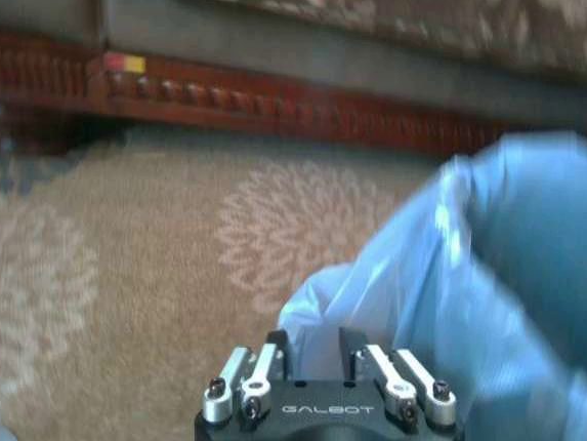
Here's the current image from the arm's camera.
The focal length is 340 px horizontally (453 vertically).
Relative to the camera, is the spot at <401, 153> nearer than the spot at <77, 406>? No.
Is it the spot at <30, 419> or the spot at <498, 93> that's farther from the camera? spot at <498, 93>
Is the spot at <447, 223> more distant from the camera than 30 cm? No.
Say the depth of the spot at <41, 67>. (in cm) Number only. 52.1
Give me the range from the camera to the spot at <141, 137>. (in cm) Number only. 71.6
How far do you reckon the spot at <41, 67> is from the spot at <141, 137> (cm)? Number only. 21.1
